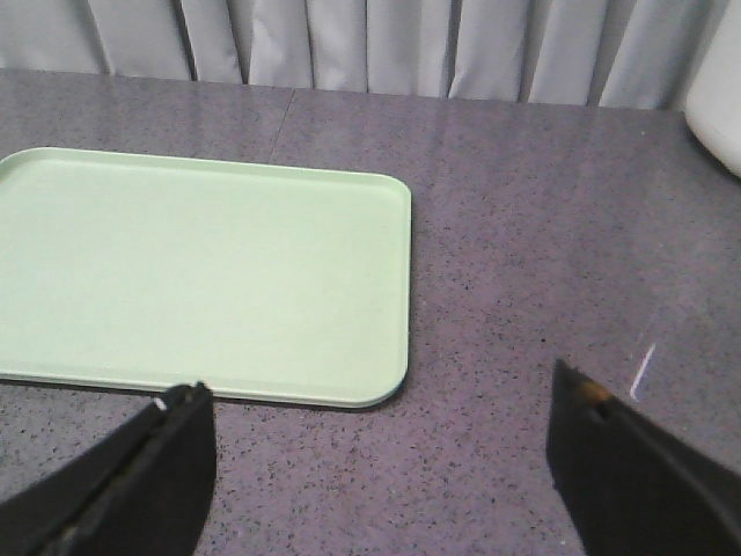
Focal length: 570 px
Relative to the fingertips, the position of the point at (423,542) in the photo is lower.
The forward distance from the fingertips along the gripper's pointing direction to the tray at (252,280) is 0.298 m.
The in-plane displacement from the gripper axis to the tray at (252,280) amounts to 0.091 m left and 0.091 m down.
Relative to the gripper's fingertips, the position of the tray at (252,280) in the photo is higher.
